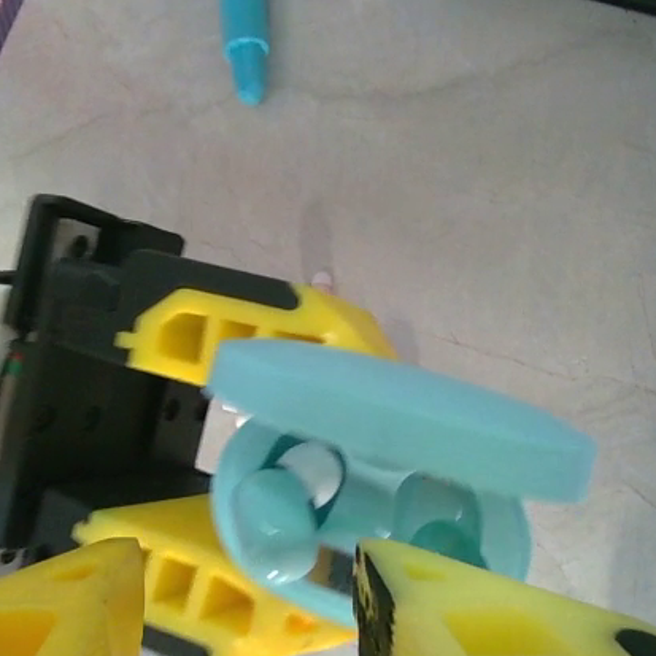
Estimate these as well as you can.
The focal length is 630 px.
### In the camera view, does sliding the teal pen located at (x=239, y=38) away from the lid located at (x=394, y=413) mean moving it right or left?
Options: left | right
left

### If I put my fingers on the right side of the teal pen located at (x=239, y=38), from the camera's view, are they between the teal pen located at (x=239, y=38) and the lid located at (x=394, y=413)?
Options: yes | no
yes

